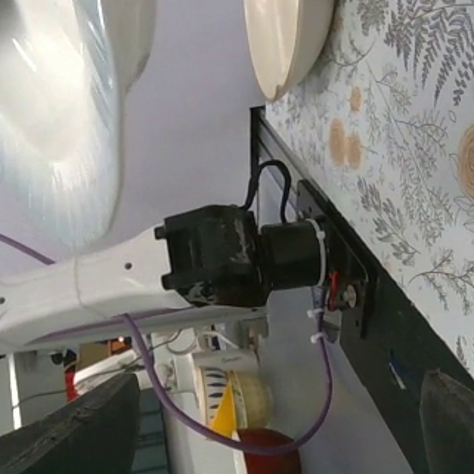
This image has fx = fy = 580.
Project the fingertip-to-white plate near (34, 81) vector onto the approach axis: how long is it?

approximately 109 millimetres

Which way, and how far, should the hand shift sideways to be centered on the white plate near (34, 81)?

left by 87 millimetres

